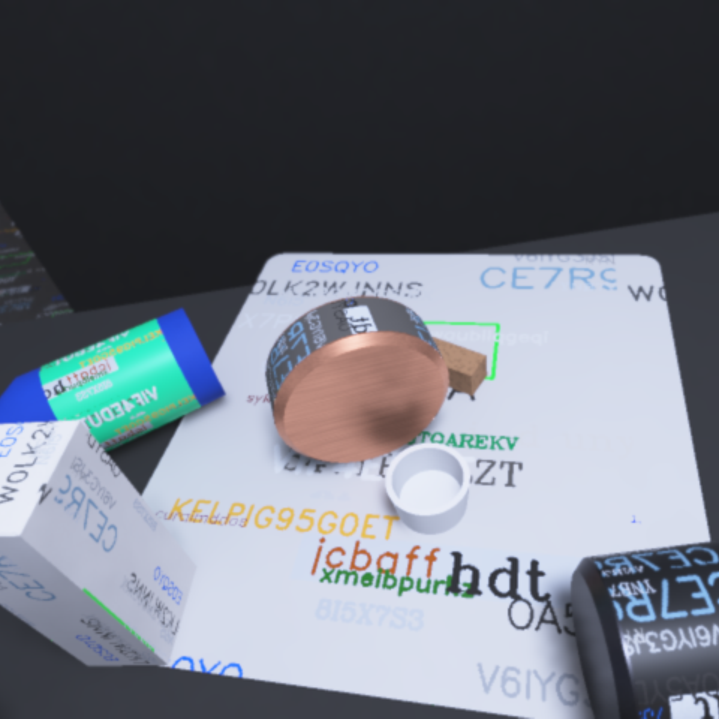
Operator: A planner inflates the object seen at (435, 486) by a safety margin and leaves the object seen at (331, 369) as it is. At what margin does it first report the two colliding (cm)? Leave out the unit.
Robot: 1.4
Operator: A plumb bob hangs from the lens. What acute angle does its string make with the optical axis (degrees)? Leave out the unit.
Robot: 46
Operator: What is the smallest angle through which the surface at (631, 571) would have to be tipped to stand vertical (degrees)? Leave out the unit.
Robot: 61
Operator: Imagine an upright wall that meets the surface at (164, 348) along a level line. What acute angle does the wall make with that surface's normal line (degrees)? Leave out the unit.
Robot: 29
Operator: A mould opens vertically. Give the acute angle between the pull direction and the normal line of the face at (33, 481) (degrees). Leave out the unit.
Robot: 1
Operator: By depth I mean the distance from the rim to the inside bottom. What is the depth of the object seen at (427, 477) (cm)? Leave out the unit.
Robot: 1.6
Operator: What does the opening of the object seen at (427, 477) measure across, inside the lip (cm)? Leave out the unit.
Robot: 3.3
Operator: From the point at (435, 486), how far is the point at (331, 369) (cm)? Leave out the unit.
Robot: 8.0
